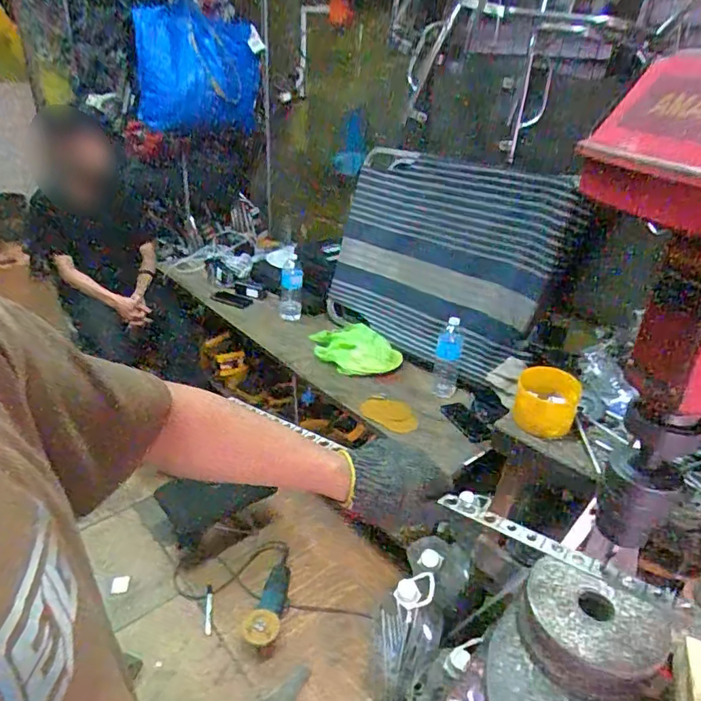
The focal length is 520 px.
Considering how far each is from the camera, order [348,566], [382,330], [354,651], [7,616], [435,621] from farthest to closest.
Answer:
1. [382,330]
2. [348,566]
3. [354,651]
4. [435,621]
5. [7,616]

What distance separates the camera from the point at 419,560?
4.046 feet

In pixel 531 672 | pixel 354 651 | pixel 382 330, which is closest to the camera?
pixel 531 672

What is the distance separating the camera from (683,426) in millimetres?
372

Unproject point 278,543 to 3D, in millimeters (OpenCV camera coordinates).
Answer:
(-230, 614, 1665)

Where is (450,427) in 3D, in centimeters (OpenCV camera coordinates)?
(29.4, 22.8, 154.8)

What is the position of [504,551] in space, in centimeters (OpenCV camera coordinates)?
(35.0, 45.7, 119.2)

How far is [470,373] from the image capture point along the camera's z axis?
1.597 m

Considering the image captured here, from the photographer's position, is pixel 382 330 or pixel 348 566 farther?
pixel 382 330

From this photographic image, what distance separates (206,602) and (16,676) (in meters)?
1.420

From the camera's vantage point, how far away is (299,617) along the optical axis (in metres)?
1.455

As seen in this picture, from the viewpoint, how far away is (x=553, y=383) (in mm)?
974

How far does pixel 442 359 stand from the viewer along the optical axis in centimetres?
166.0

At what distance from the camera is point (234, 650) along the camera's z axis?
1365 millimetres

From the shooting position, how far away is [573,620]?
1.589 feet

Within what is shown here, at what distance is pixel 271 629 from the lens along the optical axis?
141.2cm

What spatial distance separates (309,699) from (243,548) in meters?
0.482

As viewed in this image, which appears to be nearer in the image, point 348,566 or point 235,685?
point 235,685

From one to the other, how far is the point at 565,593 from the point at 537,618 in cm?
4.0

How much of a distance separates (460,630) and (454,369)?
0.741 metres

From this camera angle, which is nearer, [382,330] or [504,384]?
[504,384]

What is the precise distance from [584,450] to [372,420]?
769 millimetres

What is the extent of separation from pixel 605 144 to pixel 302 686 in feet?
4.576
